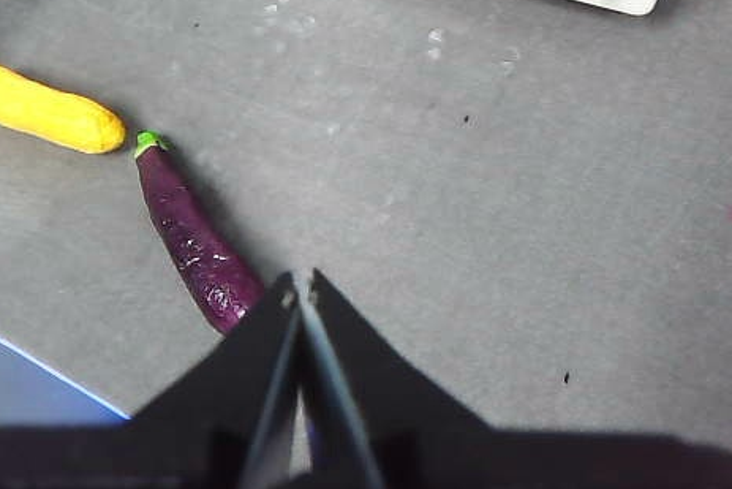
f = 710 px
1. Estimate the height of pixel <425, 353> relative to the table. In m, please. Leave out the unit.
0.000
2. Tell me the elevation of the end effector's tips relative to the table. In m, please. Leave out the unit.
0.282
